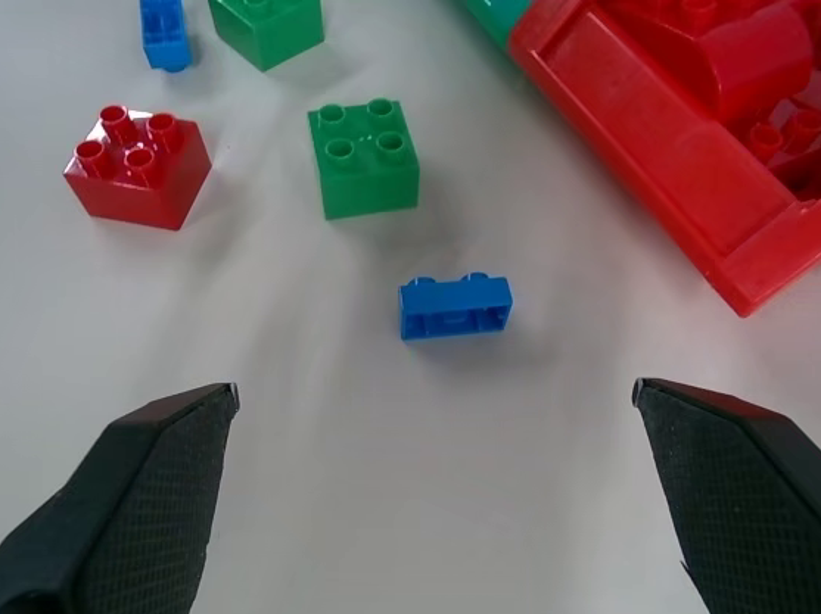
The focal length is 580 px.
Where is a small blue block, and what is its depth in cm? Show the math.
Location: (456, 305)
Edges: (399, 310), (512, 301)
Size in pixels = sqrt((512 - 399)^2 + (310 - 301)^2) = 113 px
Physical size ≈ 3.3 cm
Depth = focal length * physical size / size in pixels = 580 * 3.3 / 113 = 16.9 cm
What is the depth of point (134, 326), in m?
0.180
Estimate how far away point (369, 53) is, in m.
0.244
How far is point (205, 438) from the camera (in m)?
0.085
